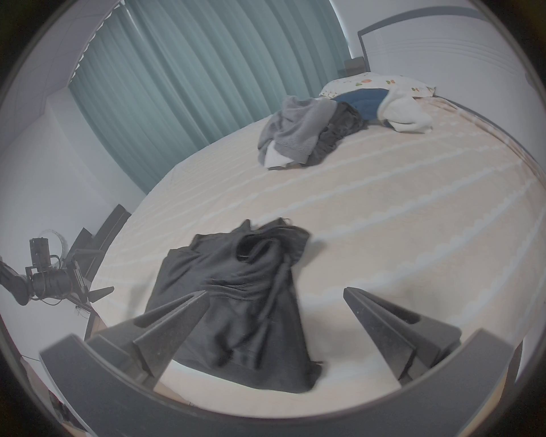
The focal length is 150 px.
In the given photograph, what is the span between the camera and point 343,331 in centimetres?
11.1

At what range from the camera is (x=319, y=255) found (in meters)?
0.175

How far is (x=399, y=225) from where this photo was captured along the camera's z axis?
0.151 meters

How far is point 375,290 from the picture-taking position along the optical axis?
12.3 cm

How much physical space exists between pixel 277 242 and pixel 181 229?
1.057 feet

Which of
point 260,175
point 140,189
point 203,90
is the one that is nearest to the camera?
point 260,175

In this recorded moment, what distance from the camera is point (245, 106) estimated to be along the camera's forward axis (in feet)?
3.994

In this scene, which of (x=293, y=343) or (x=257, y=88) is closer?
(x=293, y=343)

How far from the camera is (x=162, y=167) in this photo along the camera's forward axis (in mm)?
1693

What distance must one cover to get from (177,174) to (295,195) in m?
1.050

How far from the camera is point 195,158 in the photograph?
3.455 ft

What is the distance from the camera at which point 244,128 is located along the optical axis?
1.055 meters

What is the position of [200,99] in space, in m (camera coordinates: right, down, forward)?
(-0.721, -1.203, 1.135)

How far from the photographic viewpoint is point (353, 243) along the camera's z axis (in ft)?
0.543

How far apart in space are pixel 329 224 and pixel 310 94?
1536 millimetres

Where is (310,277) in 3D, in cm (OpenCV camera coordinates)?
(4.4, 6.8, 16.2)

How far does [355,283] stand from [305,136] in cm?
28.2

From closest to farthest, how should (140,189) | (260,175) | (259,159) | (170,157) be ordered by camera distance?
(260,175)
(259,159)
(170,157)
(140,189)

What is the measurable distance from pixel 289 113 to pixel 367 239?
307 millimetres

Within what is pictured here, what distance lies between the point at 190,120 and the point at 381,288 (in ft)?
6.265

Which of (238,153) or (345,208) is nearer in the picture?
(345,208)

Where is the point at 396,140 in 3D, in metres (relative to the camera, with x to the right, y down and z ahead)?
(0.292, -0.184, 0.256)

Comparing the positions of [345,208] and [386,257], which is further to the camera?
[345,208]
